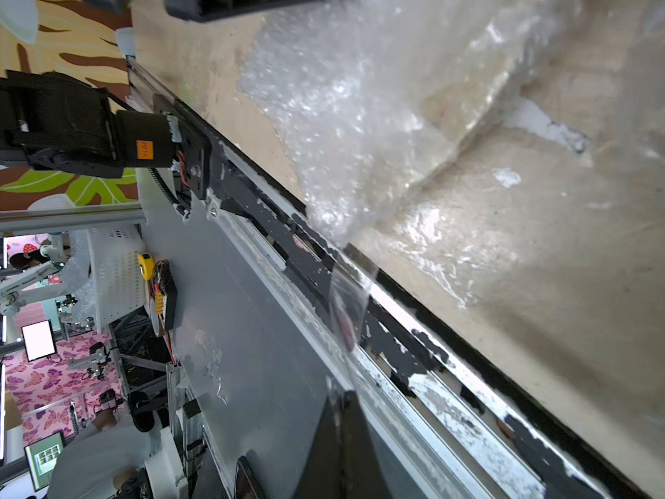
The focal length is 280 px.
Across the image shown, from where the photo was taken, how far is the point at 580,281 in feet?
0.326

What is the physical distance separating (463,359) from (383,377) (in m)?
0.060

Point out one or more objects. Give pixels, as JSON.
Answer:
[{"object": "clear strip", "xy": [348, 302]}]

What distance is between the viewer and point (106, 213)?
0.627m

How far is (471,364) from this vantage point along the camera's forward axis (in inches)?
5.41

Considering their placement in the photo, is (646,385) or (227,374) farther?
(227,374)

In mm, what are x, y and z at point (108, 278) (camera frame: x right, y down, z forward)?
(-517, 63, 657)

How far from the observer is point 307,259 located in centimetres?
22.1

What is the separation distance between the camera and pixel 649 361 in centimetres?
9.0

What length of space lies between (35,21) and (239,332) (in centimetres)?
56.9

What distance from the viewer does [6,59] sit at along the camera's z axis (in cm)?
45.1

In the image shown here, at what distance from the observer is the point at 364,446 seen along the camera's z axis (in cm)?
7.0

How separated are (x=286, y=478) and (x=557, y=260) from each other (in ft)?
1.117

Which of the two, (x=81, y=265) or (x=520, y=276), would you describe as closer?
(x=520, y=276)

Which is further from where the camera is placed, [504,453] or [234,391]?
[234,391]

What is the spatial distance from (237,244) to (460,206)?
0.243 m

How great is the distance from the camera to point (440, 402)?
0.153 meters

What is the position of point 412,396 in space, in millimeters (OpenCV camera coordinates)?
(50, 85, 172)
